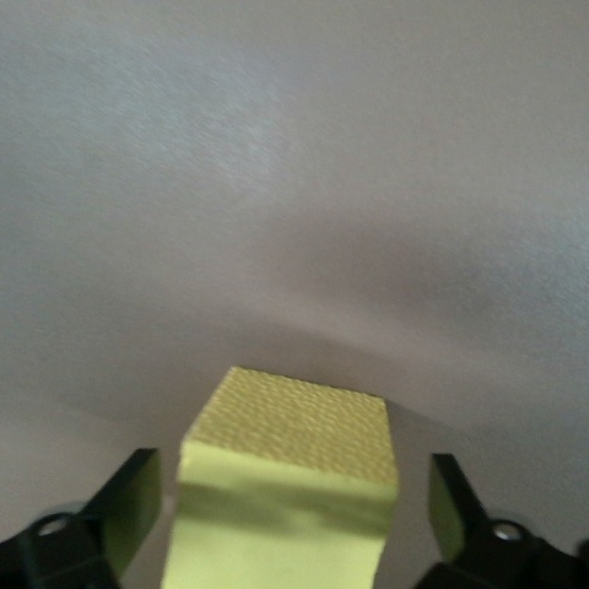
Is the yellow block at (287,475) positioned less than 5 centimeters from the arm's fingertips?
yes
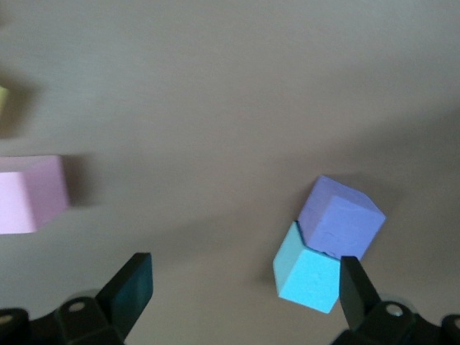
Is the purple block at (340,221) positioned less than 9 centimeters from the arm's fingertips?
no
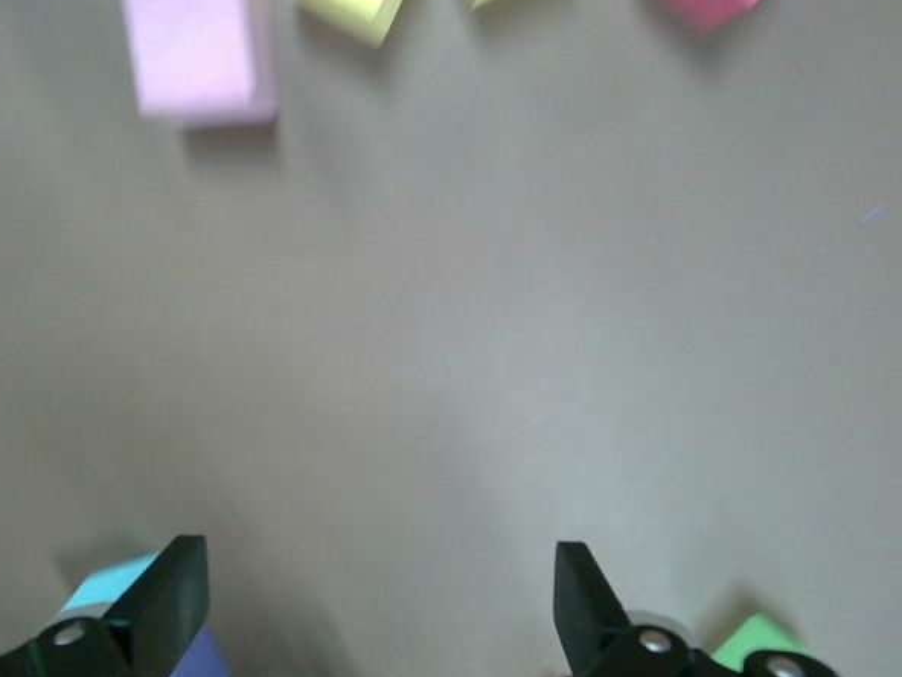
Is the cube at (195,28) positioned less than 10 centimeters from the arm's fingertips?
no
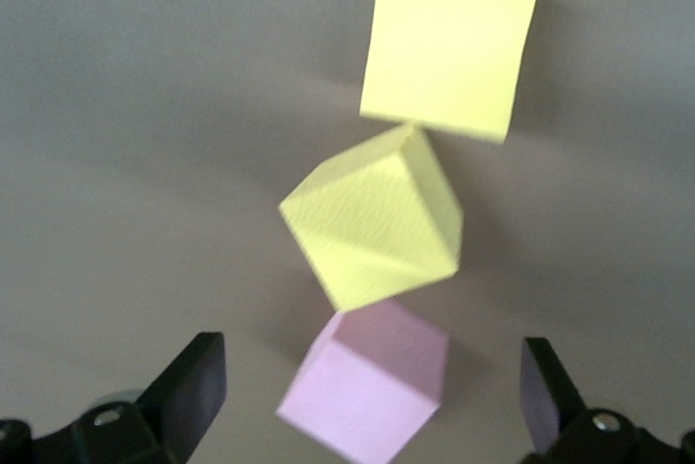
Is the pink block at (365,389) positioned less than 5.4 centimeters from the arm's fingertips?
no
